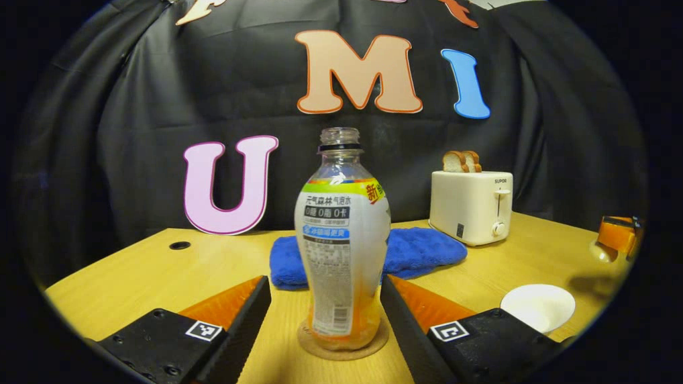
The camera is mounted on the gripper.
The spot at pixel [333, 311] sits 0.124 metres from the camera.
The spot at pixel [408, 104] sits 0.526 metres from the camera.
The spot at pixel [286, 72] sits 0.486 metres from the camera.
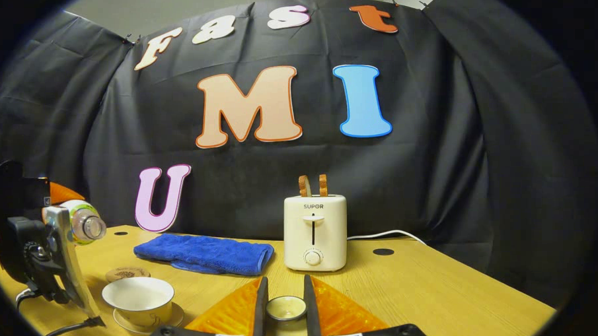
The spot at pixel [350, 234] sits 0.632 metres from the camera.
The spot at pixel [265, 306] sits 0.099 metres from the camera.
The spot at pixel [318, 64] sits 0.685 metres from the camera.
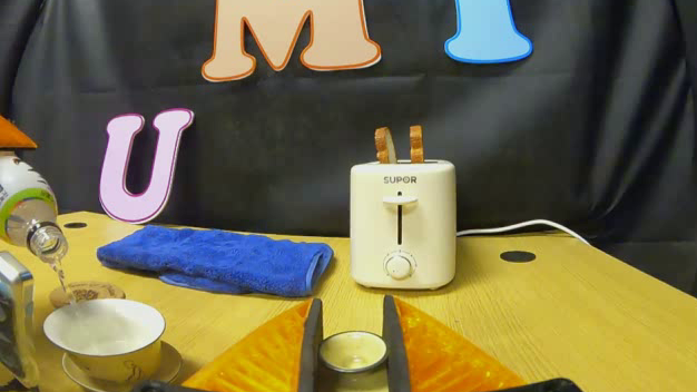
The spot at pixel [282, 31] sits 0.638 metres from the camera.
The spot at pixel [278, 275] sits 0.422 metres from the camera.
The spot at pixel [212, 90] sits 0.707 metres from the camera.
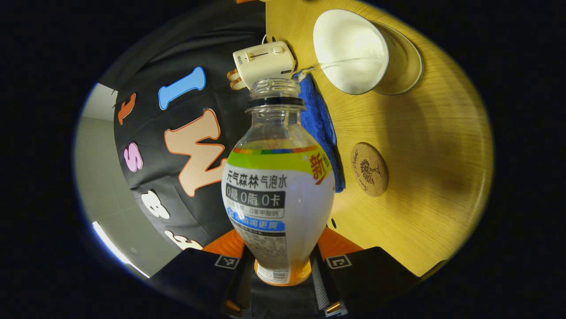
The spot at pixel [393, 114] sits 0.106 metres from the camera.
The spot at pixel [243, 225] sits 0.066 metres from the camera.
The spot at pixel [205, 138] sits 0.519 metres from the camera.
